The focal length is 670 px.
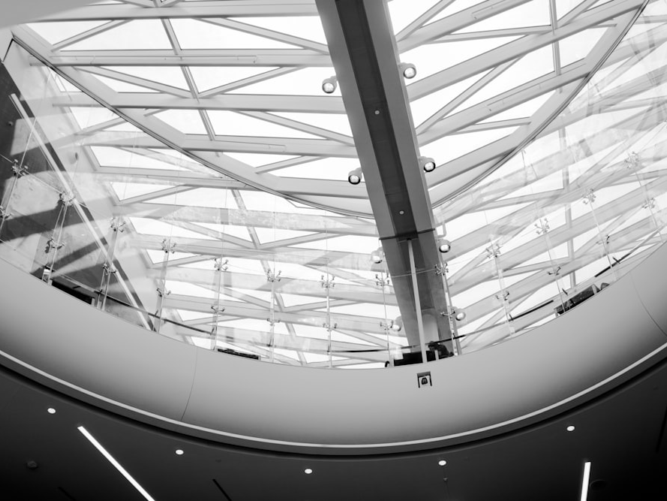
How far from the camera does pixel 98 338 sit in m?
10.9

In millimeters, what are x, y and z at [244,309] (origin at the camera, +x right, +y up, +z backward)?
(-1722, -1143, -12945)

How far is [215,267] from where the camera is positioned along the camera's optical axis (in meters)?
13.4

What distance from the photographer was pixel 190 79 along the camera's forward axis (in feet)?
53.4

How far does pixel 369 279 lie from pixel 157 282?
438 centimetres

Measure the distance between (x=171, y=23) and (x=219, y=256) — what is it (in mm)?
5527

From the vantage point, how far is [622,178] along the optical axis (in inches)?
462

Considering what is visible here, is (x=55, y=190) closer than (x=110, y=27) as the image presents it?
Yes

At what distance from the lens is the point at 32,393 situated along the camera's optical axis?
1042 centimetres

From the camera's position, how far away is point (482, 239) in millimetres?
13953

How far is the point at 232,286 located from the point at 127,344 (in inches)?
107

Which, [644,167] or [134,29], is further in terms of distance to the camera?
[134,29]

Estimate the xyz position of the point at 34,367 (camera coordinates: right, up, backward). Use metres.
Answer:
(-4.50, -1.76, -10.03)

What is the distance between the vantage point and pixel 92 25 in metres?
15.4

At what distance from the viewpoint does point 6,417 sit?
36.4 feet

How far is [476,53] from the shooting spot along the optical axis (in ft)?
50.5

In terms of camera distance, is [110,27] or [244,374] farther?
[110,27]

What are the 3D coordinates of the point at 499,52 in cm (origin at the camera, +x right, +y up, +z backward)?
(372, 445, -1519)

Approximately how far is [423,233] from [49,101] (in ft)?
29.0

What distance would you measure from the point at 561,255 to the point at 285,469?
6359 millimetres

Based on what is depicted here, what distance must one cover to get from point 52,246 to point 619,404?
975cm
